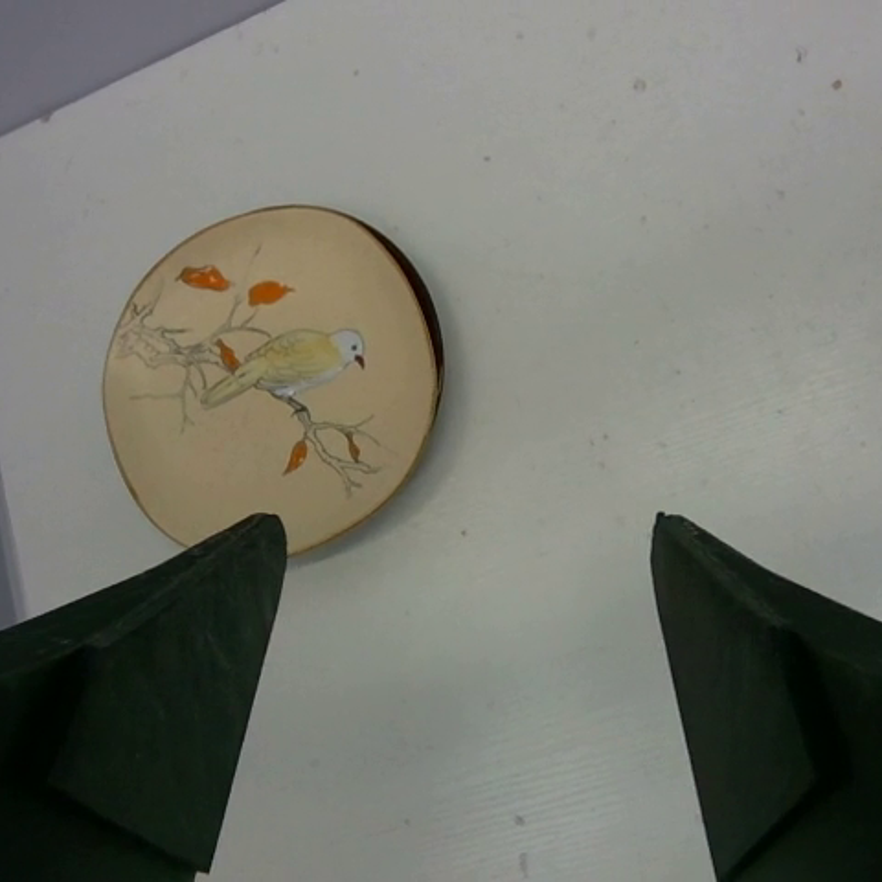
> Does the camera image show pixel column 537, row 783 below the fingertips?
yes
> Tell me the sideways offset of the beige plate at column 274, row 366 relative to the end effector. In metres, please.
0.120 metres to the left
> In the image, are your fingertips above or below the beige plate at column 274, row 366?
below
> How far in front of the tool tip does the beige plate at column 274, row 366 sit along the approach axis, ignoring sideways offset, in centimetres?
21.7 centimetres
